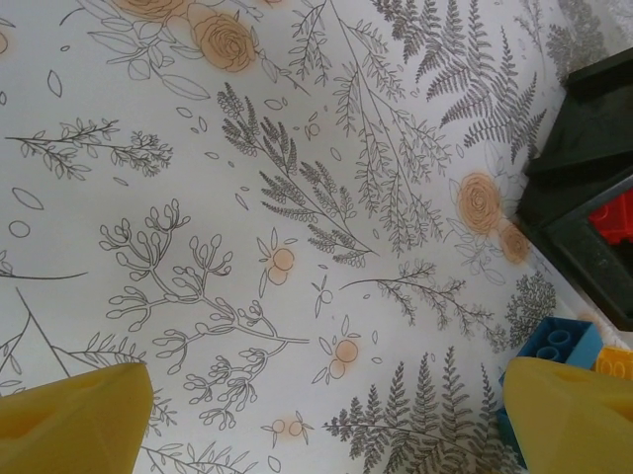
the spot at (57, 244) range from camera (mm): 143
the spot at (587, 87) range from camera (mm): 279
the spot at (506, 20) range from camera (mm): 270
the spot at (262, 167) range from camera (mm): 182
